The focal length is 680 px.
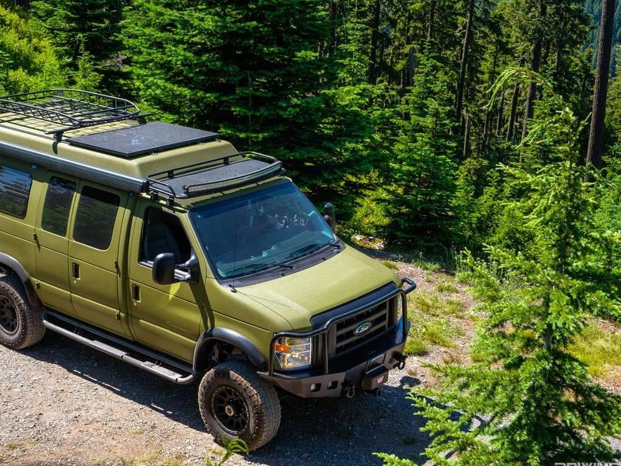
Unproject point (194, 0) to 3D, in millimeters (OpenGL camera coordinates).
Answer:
(-2333, 4655, -13384)

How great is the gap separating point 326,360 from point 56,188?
13.0ft

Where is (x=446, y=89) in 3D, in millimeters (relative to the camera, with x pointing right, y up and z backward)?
(3553, 3766, -17861)

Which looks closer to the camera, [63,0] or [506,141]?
[63,0]

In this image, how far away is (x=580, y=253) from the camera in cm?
420

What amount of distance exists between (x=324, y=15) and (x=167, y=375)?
8343mm

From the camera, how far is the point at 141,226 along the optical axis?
7.31 meters

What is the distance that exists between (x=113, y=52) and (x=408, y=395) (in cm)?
1840

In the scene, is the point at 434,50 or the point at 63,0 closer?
the point at 63,0

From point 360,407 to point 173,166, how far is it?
3524mm

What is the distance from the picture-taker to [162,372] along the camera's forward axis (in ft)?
23.8

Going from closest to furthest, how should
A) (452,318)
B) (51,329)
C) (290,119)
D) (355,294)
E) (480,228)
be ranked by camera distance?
(355,294) → (51,329) → (452,318) → (290,119) → (480,228)

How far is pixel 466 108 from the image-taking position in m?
53.7

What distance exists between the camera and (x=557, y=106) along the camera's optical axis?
455cm

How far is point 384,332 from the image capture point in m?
7.41

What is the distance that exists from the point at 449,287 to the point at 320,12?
5.77 meters

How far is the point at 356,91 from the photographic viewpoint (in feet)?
47.5

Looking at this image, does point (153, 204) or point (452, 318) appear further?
point (452, 318)

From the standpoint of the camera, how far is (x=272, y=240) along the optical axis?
295 inches

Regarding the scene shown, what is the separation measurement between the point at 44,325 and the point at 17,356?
0.52 metres

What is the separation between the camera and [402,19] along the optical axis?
4795 centimetres

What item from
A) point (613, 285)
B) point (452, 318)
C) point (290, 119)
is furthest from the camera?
point (290, 119)

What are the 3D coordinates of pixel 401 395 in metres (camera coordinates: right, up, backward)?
(1.08, -1.95, -8.20)
